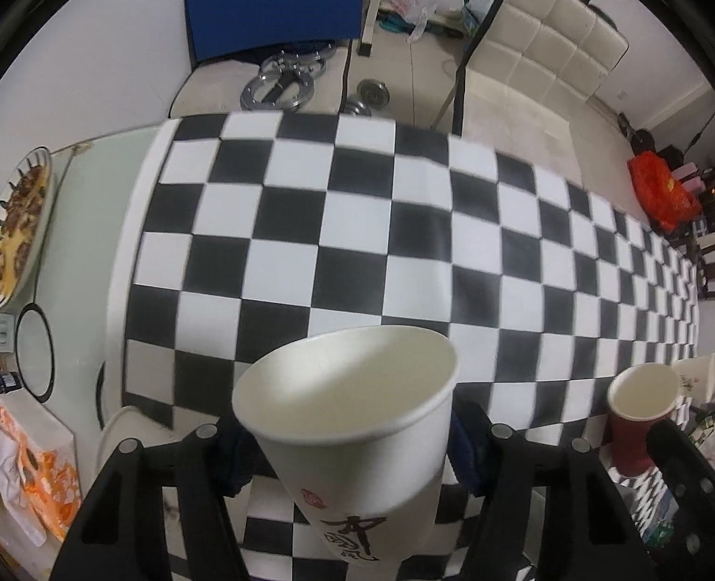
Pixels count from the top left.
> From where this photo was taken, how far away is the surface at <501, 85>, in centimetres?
65.3
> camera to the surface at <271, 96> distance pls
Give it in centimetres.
54.1
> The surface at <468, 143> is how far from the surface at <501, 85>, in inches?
30.0
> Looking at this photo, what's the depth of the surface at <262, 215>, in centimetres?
18.4
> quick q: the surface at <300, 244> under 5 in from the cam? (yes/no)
no
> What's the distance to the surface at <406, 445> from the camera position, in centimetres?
6.2
